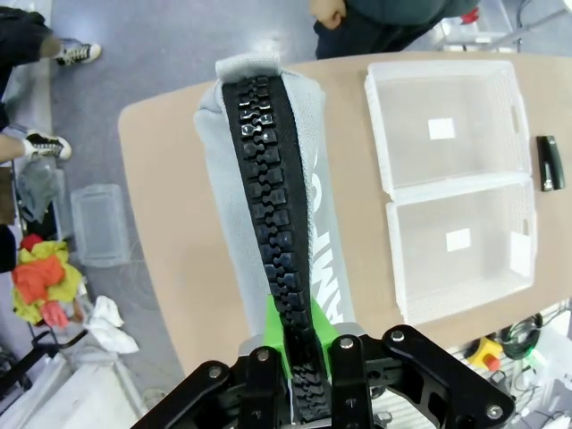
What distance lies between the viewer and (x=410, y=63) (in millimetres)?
438

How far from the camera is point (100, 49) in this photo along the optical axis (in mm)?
1266

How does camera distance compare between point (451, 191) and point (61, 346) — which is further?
point (61, 346)

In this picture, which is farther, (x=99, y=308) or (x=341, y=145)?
(x=99, y=308)

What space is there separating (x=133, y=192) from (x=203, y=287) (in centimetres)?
21.0

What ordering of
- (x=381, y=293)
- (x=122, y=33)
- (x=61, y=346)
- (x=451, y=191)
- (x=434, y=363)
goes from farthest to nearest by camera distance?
(x=61, y=346) > (x=122, y=33) > (x=381, y=293) > (x=451, y=191) > (x=434, y=363)

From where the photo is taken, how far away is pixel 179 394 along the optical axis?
0.092m

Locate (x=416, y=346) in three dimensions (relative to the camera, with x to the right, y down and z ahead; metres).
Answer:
(0.044, 0.043, 0.099)

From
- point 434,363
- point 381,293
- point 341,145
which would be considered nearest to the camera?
point 434,363

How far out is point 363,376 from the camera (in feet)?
0.284

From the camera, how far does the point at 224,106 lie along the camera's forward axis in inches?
4.97

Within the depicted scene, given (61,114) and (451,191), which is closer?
(451,191)

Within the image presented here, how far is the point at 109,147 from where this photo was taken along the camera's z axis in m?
1.348

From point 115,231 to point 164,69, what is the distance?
79.5 centimetres

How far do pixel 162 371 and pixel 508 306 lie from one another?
1673 mm

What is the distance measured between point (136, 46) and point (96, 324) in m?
1.410

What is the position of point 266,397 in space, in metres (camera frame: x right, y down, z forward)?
(-0.006, 0.053, 0.086)

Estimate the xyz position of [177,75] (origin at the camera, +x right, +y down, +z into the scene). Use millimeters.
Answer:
(-496, -647, 1308)

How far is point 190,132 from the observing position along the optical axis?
517mm

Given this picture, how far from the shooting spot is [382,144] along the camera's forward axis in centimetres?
45.5

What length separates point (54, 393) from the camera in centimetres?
121.7

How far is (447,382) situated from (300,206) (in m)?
0.078

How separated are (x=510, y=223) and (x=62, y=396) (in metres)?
1.882
